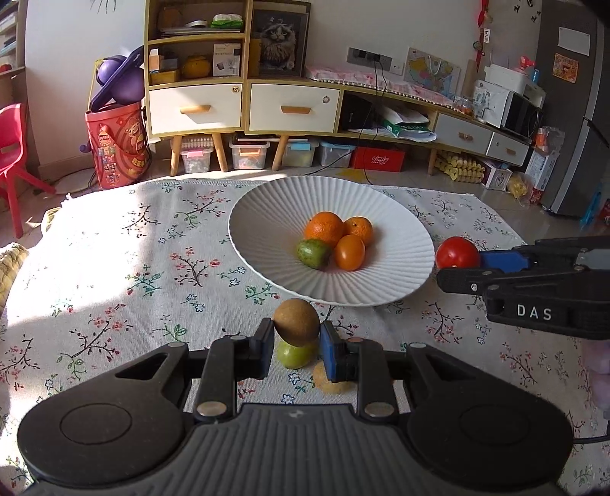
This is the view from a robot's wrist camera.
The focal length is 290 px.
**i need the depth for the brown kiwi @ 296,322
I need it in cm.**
About 14.6 centimeters from the camera.

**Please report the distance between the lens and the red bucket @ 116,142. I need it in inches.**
Its depth is about 35.2 inches.

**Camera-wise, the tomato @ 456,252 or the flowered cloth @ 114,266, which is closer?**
The tomato sits closer.

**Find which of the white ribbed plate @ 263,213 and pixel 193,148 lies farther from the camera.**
Probably pixel 193,148.

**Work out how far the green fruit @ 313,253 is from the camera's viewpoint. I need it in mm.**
Roughly 262 millimeters.

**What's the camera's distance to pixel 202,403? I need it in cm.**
I'd say 6.2 centimeters.

